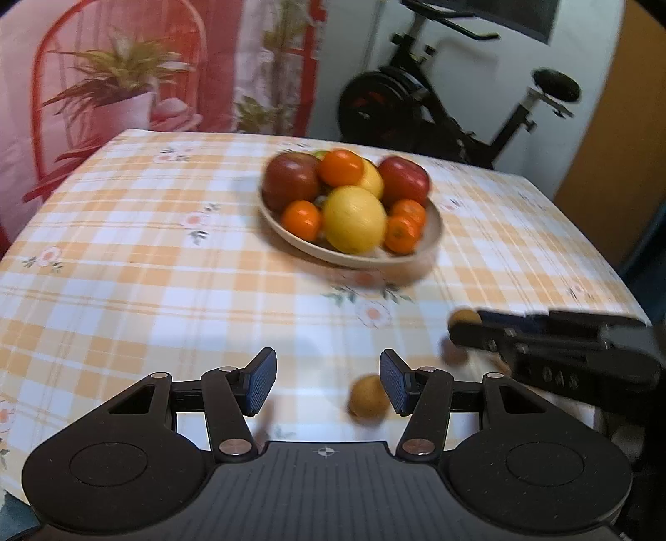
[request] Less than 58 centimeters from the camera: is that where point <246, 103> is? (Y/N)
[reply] N
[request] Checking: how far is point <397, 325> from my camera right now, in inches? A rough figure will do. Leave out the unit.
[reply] 9
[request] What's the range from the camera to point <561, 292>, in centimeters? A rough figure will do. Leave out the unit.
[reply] 31
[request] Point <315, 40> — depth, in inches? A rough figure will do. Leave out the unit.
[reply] 31
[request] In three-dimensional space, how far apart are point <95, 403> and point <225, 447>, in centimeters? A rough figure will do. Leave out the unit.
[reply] 16
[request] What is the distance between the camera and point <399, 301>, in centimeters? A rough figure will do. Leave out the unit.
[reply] 26
